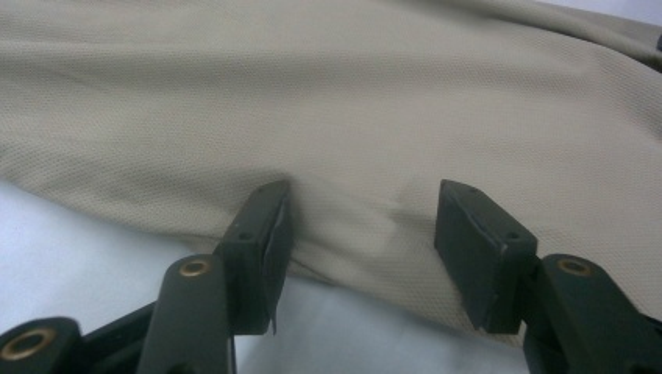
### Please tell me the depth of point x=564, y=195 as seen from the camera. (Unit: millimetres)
106 mm.

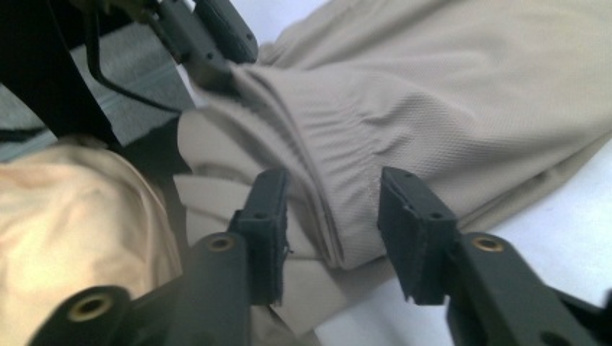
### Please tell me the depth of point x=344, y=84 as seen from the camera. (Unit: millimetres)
150 mm.

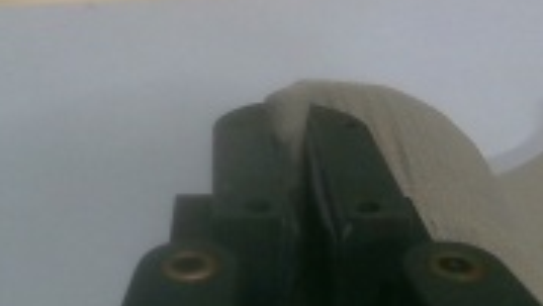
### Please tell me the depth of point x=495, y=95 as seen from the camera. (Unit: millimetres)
294 mm.

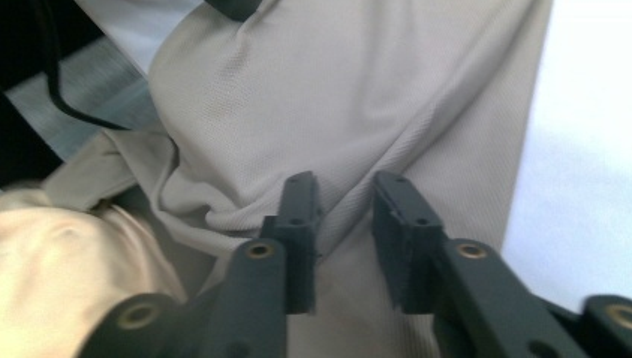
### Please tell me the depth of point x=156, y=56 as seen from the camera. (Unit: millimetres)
171 mm.

